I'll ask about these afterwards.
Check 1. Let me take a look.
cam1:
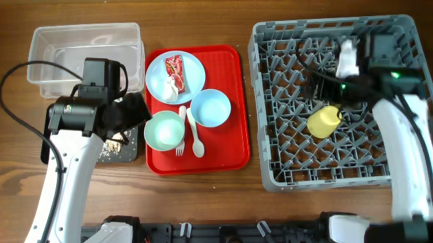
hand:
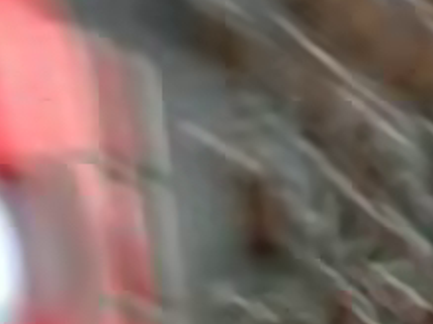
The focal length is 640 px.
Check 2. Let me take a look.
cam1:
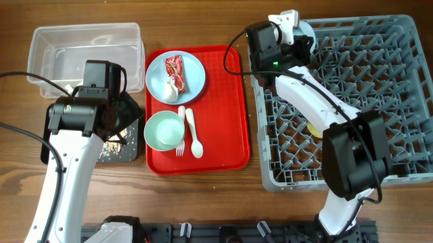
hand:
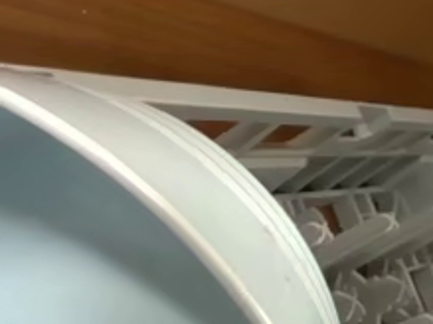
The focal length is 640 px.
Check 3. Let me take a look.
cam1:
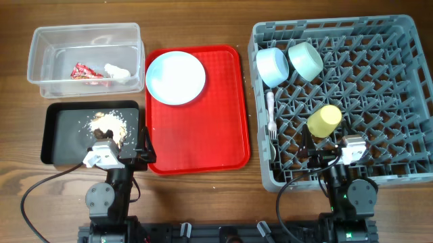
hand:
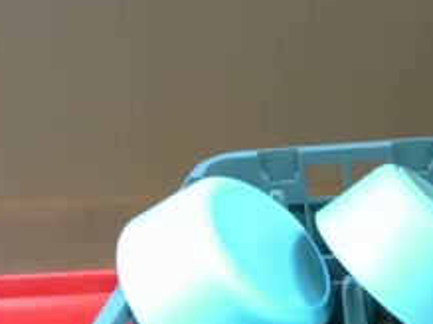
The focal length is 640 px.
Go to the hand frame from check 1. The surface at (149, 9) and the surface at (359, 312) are 16.0 cm apart.
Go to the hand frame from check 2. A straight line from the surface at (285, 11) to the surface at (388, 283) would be 23.5 cm long.
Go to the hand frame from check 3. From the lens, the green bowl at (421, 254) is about 28.6 cm away.
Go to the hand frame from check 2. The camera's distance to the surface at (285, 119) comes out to 28.4 cm.
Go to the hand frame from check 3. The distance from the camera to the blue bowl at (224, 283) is 29.7 cm.
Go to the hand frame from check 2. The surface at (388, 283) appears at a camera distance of 37.7 cm.
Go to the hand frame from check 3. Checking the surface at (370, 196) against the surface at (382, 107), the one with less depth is the surface at (370, 196).
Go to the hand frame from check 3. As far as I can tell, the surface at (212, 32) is 60.3 cm from the camera.
